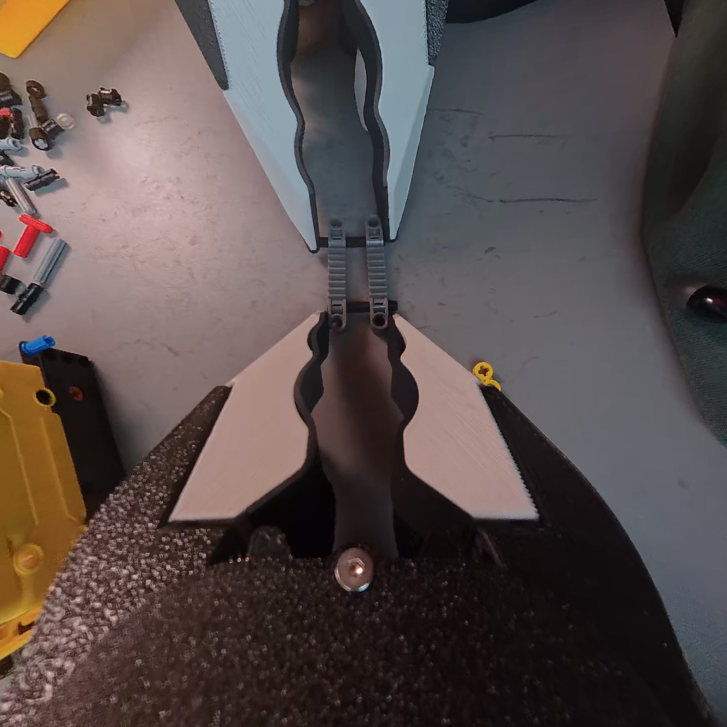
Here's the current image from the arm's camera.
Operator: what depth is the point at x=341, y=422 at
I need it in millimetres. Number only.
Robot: 148
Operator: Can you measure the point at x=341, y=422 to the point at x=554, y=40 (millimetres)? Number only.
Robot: 234
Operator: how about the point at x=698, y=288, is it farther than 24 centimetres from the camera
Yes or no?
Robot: No.
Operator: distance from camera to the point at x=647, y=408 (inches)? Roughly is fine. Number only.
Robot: 6
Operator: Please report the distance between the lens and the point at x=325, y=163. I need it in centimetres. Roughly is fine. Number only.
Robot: 17
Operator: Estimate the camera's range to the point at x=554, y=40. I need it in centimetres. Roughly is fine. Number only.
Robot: 18
